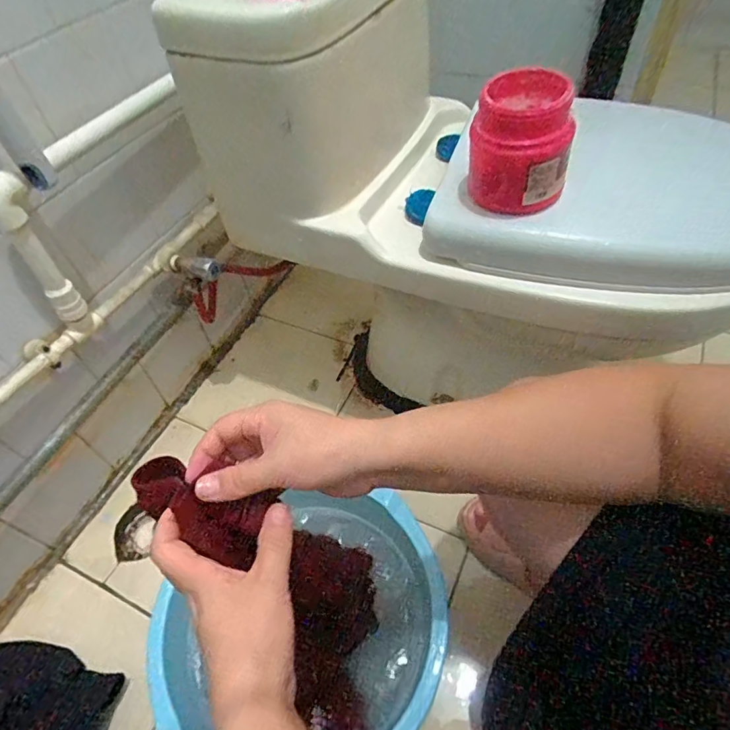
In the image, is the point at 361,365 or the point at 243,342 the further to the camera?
the point at 243,342

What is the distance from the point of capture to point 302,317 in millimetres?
1077

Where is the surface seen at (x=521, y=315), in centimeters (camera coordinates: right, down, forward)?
(17.8, -5.6, 54.9)

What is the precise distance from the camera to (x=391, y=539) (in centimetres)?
66.6

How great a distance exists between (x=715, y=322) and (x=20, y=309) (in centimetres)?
83.2

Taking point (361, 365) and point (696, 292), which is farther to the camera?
point (361, 365)

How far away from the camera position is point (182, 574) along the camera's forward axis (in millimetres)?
295

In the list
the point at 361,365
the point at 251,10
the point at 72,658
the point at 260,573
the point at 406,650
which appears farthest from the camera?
the point at 361,365

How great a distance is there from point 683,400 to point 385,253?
1.163ft

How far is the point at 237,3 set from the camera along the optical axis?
46.0cm

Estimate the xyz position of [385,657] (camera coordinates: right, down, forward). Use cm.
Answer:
(2.5, 36.6, 60.2)

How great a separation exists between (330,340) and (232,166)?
514 millimetres

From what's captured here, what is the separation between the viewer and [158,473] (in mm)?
365

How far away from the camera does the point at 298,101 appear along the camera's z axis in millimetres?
533

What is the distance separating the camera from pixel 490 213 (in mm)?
513

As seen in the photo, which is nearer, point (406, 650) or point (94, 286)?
point (406, 650)

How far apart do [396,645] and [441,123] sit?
0.748 meters

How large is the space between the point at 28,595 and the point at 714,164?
1169 millimetres

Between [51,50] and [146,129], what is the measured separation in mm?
168

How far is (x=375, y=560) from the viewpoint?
660 mm

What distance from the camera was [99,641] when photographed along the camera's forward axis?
27.21 inches

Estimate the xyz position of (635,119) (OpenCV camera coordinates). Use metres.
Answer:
(0.343, -0.312, 0.609)

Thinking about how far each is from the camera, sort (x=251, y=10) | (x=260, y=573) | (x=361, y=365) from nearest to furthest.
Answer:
(x=260, y=573)
(x=251, y=10)
(x=361, y=365)
